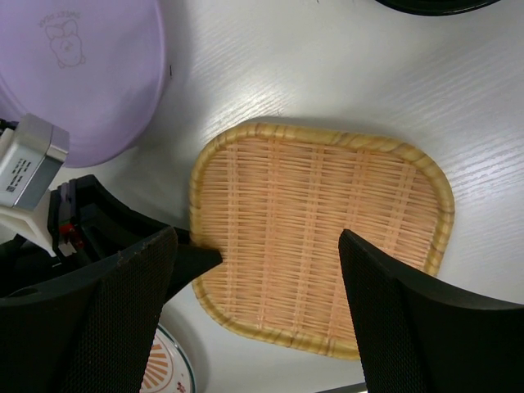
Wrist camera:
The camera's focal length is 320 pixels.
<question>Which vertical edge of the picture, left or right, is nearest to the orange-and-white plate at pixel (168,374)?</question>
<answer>left</answer>
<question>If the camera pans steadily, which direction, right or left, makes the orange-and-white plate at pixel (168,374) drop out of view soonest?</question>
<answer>right</answer>
